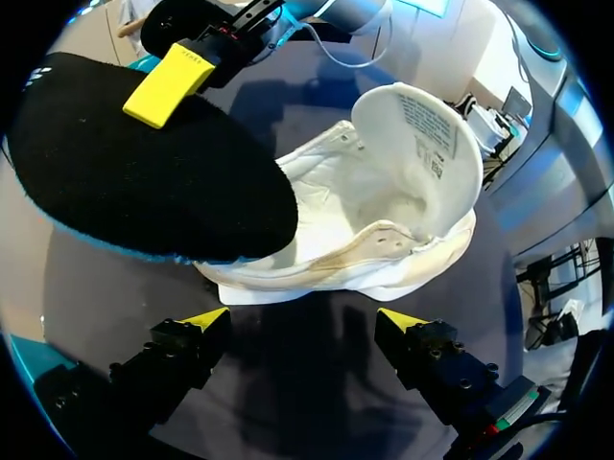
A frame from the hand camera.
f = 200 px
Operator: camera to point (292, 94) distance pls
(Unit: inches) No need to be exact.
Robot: about 13 inches
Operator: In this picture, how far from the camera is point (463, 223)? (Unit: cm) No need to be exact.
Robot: about 15 centimeters
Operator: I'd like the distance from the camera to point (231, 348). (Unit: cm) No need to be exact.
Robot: about 16 centimeters
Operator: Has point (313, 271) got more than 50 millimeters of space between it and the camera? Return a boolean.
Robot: true
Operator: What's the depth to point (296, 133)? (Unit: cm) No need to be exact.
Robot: about 28 centimeters
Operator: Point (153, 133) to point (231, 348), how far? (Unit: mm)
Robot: about 181 millimeters
